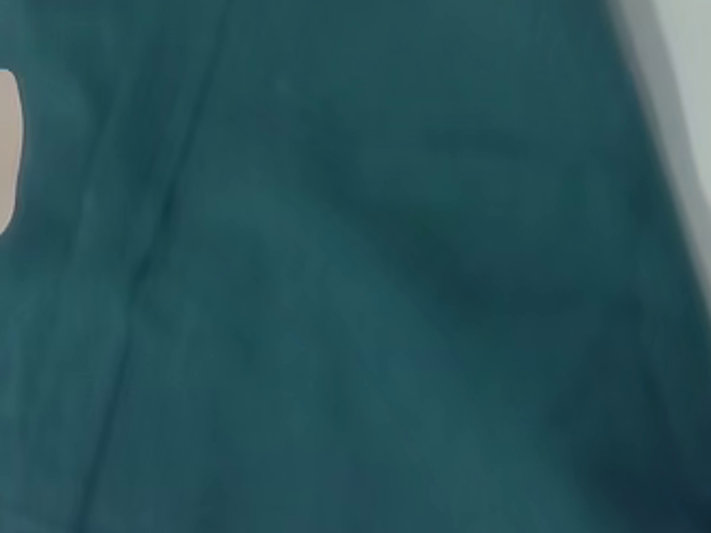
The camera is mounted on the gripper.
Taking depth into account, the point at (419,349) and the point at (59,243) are 9.5 centimetres apart.
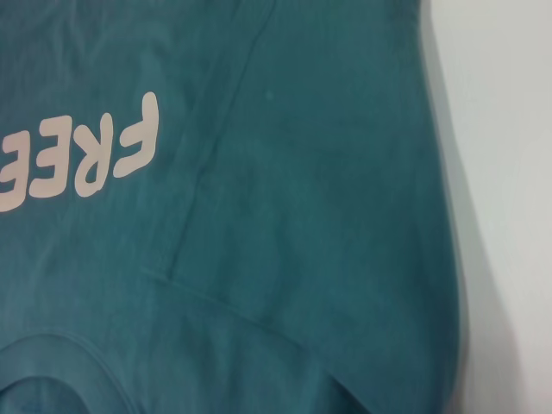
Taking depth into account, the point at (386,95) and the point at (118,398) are 19.2 centimetres apart.
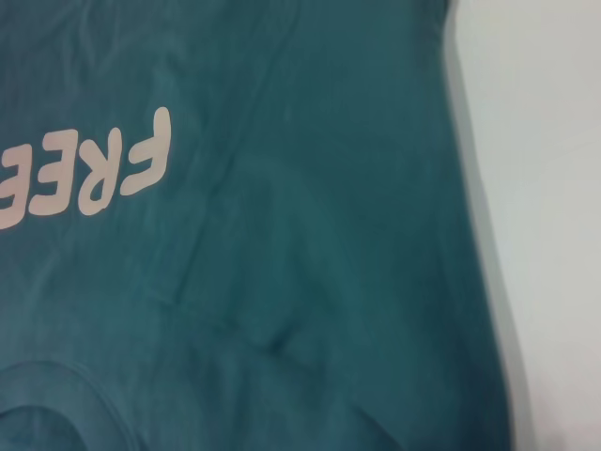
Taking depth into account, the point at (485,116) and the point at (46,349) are 24.6 centimetres apart.
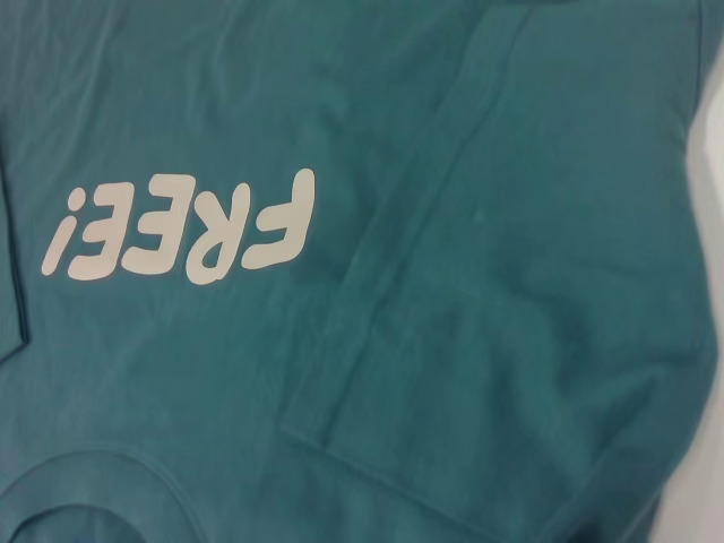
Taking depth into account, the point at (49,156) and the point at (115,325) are 12.7 centimetres apart.
